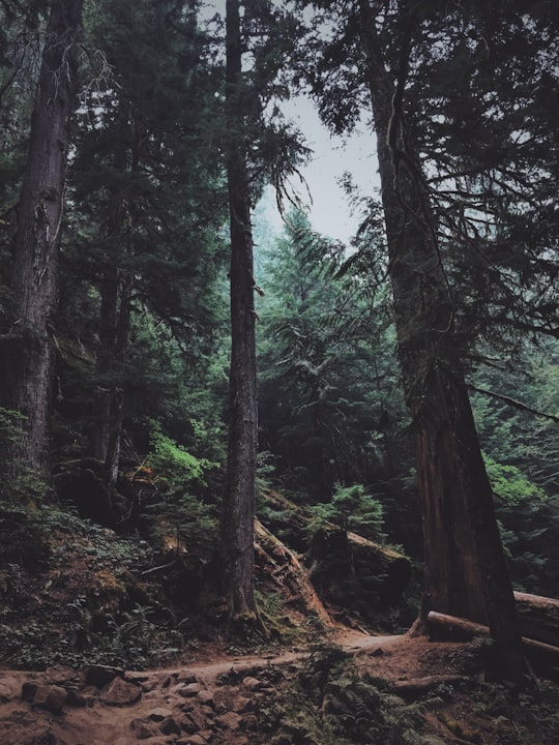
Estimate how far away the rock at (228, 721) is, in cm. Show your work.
Endpoints: (214, 720), (241, 720)
Actual size ≈ 23.7 cm
Size in the image = 241 − 214 = 27 px
Focal length ≈ 430 px
Distance from the camera = focal length × actual size ÷ size in the image = 430 × 23.7 ÷ 27 = 377.4 cm
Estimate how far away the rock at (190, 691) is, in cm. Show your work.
Endpoints: (177, 692), (201, 688)
Actual size ≈ 22.5 cm
Size in the image = √((201 − 177)² + (692 − 688)²) = 24 px
Distance from the camera = focal length × actual size ÷ size in the image = 430 × 22.5 ÷ 24 = 403.1 cm
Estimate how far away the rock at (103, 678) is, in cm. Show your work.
Endpoints: (83, 672), (123, 677)
Actual size ≈ 36.9 cm
Size in the image = √((123 − 83)² + (677 − 672)²) = 40 px
Distance from the camera = focal length × actual size ÷ size in the image = 430 × 36.9 ÷ 40 = 396.7 cm
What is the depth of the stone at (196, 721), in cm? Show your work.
Endpoints: (193, 706), (193, 733)
Actual size ≈ 22.1 cm
Size in the image = 733 − 706 = 27 px
Distance from the camera = focal length × actual size ÷ size in the image = 430 × 22.1 ÷ 27 = 352.0 cm
